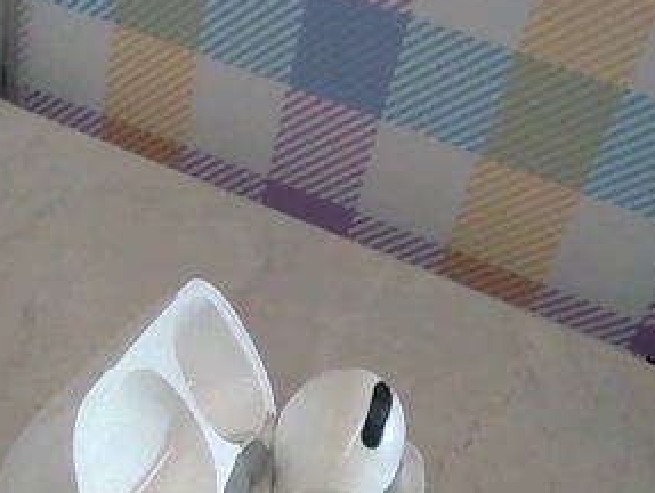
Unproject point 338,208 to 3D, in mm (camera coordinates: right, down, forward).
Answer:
(10, -32, 821)

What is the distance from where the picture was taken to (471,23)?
723mm

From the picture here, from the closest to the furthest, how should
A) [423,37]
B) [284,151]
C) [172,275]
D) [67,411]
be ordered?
[67,411] → [172,275] → [423,37] → [284,151]

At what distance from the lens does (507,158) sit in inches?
29.56

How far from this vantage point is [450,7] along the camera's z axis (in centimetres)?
72.4

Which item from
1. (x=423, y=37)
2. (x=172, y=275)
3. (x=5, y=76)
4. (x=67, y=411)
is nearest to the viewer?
(x=67, y=411)

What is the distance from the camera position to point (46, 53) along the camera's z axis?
0.87 metres

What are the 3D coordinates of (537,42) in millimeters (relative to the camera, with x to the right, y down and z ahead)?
(159, -153, 711)

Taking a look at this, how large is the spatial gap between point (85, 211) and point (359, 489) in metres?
0.64

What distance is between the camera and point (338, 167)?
0.81 meters

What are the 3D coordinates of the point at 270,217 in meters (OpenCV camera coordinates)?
(-0.047, -0.022, 0.740)

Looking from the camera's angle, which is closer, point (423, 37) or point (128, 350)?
point (128, 350)

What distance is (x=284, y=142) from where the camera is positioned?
32.20 inches

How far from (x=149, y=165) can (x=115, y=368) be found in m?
0.72

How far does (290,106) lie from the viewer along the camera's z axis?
802mm

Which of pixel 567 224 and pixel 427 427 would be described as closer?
pixel 427 427

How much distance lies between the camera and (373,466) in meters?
0.08

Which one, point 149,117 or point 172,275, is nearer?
point 172,275

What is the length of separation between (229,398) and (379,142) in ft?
2.31

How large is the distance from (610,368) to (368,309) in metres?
0.18

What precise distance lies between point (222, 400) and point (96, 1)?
80.1cm

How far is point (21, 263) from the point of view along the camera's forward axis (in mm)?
603
